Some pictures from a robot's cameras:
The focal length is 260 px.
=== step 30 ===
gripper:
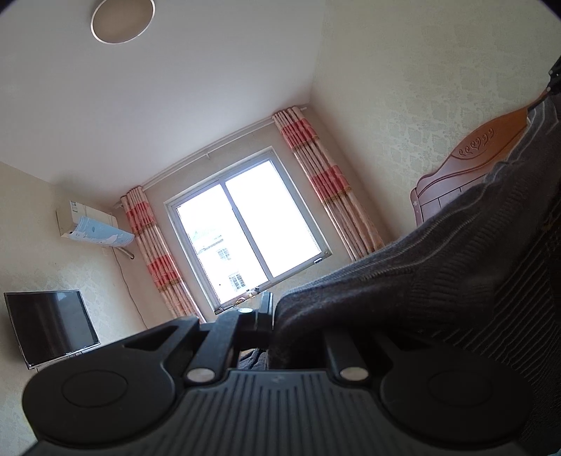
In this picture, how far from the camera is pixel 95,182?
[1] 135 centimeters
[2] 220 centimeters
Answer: 2
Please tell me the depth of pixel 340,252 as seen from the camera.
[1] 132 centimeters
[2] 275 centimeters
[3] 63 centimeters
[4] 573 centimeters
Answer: 2
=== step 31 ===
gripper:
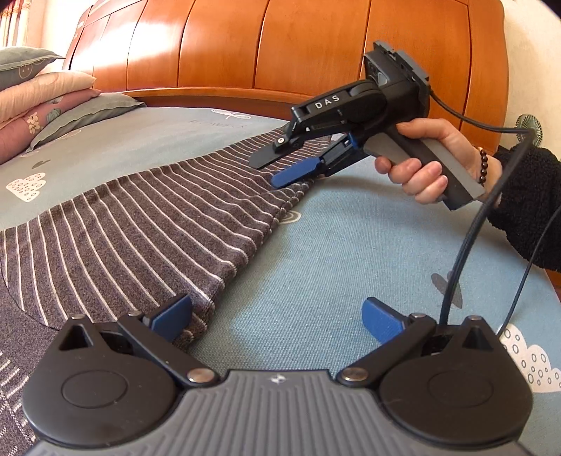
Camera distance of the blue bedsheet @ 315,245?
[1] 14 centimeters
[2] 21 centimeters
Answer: 2
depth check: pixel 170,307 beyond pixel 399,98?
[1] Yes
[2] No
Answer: 2
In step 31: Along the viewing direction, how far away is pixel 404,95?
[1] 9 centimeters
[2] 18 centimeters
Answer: 2
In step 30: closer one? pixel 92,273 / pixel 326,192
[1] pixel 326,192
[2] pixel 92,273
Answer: 2
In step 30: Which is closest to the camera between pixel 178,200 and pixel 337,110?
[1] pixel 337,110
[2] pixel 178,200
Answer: 1
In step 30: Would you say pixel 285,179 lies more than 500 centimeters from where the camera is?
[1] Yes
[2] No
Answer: 2
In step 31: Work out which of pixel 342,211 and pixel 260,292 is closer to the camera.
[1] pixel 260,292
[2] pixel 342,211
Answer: 1
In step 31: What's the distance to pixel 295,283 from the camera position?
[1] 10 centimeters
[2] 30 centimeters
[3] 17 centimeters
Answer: 3
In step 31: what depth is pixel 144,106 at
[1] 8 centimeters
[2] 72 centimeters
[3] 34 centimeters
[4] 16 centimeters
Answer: 2
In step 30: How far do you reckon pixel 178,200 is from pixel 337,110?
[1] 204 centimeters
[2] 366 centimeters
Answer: 1
